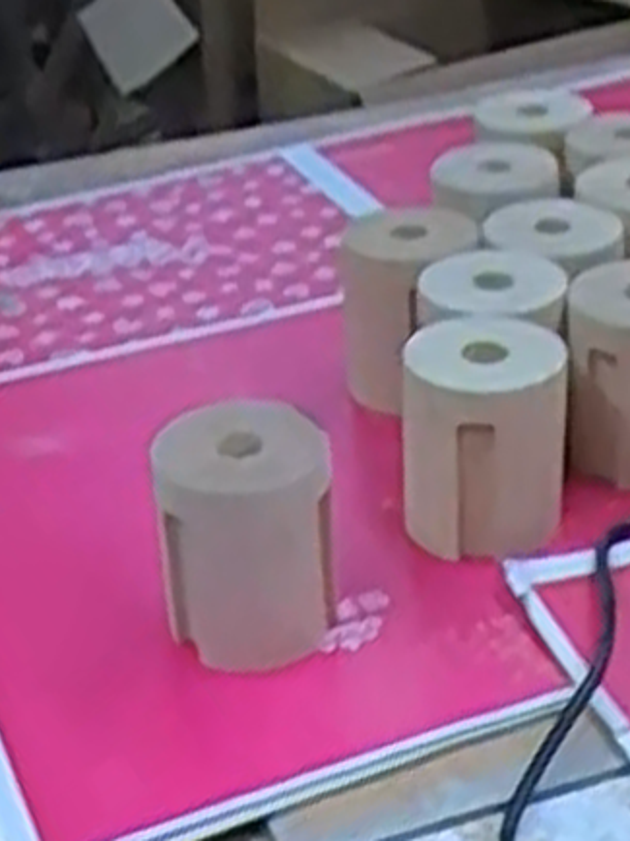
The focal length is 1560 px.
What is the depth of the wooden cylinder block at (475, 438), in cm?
76.8
